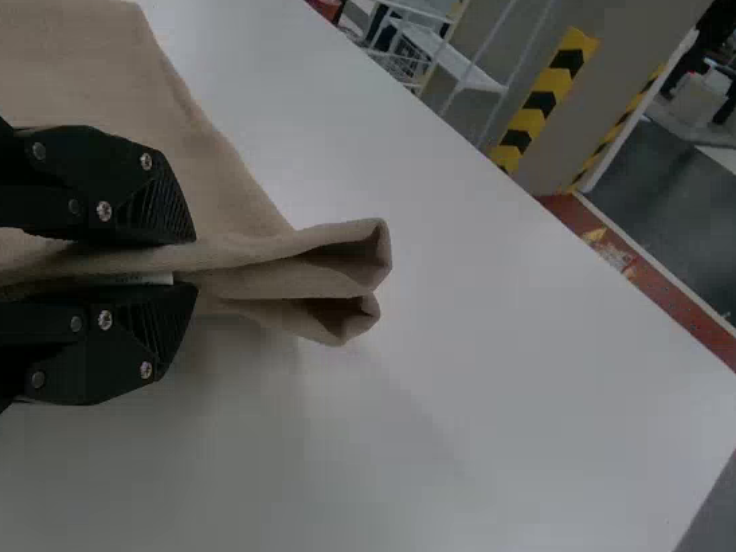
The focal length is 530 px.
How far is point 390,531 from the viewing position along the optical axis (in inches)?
8.99

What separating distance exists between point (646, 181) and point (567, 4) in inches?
90.39

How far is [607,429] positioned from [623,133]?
292.0 centimetres

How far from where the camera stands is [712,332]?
98.16 inches

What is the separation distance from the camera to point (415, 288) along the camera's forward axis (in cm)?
36.1

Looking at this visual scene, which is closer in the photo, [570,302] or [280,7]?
[570,302]

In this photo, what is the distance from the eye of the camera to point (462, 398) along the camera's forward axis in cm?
30.3

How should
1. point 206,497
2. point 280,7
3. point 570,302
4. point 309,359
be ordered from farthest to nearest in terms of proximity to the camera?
point 280,7, point 570,302, point 309,359, point 206,497

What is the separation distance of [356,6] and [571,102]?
1555 mm

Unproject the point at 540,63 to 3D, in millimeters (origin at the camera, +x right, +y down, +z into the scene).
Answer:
(714, -882, 2152)

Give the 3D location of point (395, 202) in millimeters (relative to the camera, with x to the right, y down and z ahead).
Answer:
(23, -61, 435)

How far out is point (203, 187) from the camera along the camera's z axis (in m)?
0.324

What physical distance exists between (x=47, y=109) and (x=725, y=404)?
0.525 meters

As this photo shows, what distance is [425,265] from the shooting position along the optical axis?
0.386 meters

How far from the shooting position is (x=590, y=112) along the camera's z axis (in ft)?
7.984

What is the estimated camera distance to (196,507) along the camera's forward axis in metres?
0.204

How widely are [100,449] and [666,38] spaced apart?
2807 millimetres

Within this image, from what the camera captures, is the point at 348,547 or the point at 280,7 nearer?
the point at 348,547

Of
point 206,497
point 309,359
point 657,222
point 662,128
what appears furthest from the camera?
point 662,128

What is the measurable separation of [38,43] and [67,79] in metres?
0.037

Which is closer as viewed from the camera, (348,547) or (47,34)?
(348,547)

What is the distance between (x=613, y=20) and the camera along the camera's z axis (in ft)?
6.580

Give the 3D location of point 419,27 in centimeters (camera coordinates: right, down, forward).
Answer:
(22.7, -109.5, 228.7)
